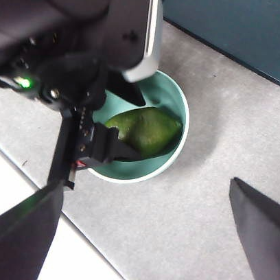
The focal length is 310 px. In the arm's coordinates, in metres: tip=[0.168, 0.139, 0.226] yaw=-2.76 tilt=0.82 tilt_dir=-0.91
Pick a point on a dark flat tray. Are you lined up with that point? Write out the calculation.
Dark flat tray: pixel (264, 18)
Going straight down, the gripper lands at: (204, 225)
Offset right in the image ≈ 0.084 m
Offset up in the image ≈ 0.225 m
Image right, in the arm's axes = (cos(yaw), sin(yaw)) = (cos(-2.76), sin(-2.76)) = (-0.928, -0.372)
Image up, in the arm's axes = (-sin(yaw), cos(yaw)) = (0.372, -0.928)
Move = offset right · image right + offset up · image up = 0.084 · (-0.928, -0.372) + 0.225 · (0.372, -0.928) = (0.006, -0.240) m
Goal = tip + move = (0.168, 0.139) + (0.006, -0.240) = (0.174, -0.101) m
Distance to move = √(0.006² + (-0.240)²) = 0.240 m
Lined up (within 0.02 m)? 0.240 ≥ 0.02, so no
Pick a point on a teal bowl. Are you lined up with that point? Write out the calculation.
Teal bowl: pixel (180, 105)
Going straight down, the gripper lands at: (204, 225)
Offset right in the image ≈ -0.011 m
Offset up in the image ≈ 0.108 m
Image right, in the arm's axes = (cos(yaw), sin(yaw)) = (cos(-2.76), sin(-2.76)) = (-0.928, -0.372)
Image up, in the arm's axes = (-sin(yaw), cos(yaw)) = (0.372, -0.928)
Move = offset right · image right + offset up · image up = -0.011 · (-0.928, -0.372) + 0.108 · (0.372, -0.928) = (0.050, -0.096) m
Goal = tip + move = (0.168, 0.139) + (0.050, -0.096) = (0.218, 0.043) m
Distance to move = √(0.050² + (-0.096)²) = 0.108 m
Lined up (within 0.02 m)? 0.108 ≥ 0.02, so no
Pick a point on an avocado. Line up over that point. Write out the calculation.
Avocado: pixel (143, 130)
Going straight down, the gripper lands at: (204, 225)
Offset right in the image ≈ -0.046 m
Offset up in the image ≈ 0.082 m
Image right, in the arm's axes = (cos(yaw), sin(yaw)) = (cos(-2.76), sin(-2.76)) = (-0.928, -0.372)
Image up, in the arm's axes = (-sin(yaw), cos(yaw)) = (0.372, -0.928)
Move = offset right · image right + offset up · image up = -0.046 · (-0.928, -0.372) + 0.082 · (0.372, -0.928) = (0.073, -0.059) m
Goal = tip + move = (0.168, 0.139) + (0.073, -0.059) = (0.241, 0.080) m
Distance to move = √(0.073² + (-0.059)²) = 0.094 m
Lined up to begin with (within 0.02 m)? 0.094 ≥ 0.02, so no
